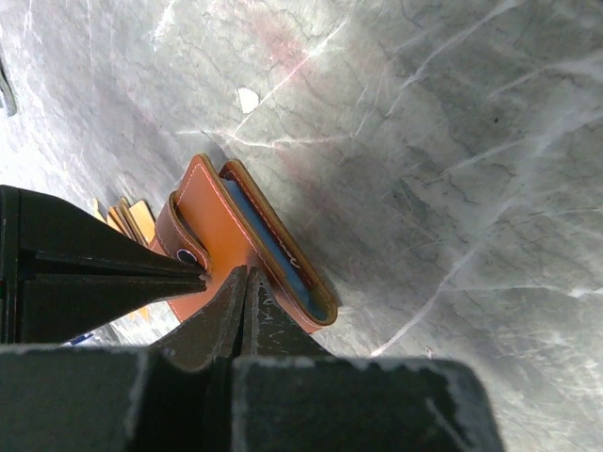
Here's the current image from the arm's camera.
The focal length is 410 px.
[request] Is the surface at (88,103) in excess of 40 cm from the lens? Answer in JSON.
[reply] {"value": false}
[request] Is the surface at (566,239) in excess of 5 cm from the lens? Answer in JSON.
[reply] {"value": true}
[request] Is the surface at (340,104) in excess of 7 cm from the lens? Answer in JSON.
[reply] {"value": true}
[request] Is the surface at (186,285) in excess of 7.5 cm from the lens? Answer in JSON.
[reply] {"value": true}
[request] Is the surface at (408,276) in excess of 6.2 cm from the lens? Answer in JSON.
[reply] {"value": true}
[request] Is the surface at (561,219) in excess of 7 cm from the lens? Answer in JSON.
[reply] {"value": true}
